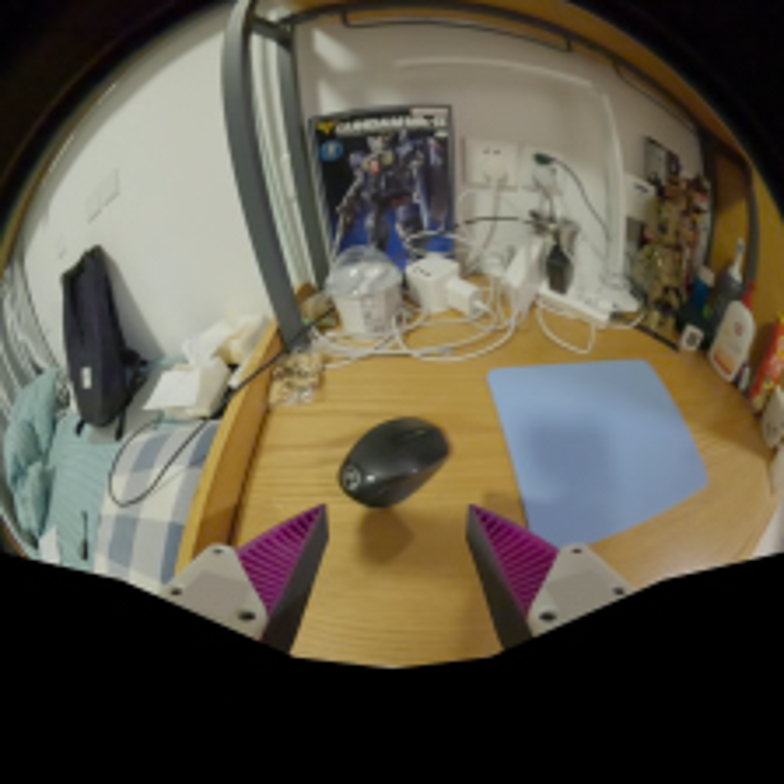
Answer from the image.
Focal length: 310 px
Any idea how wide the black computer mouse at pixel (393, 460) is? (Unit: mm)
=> 61 mm.
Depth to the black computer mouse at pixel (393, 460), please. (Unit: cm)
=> 24.0 cm.
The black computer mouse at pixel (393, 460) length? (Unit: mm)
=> 89 mm.
